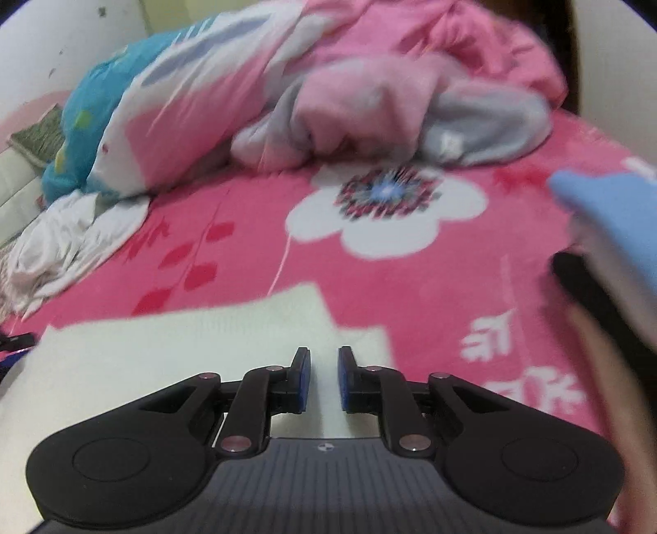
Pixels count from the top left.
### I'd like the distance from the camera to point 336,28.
about 0.435 m

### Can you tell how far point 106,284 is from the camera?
about 0.369 m

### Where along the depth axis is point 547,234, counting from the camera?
about 0.244 m

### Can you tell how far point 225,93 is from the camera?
about 0.418 m

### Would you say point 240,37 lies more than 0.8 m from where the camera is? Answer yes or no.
no

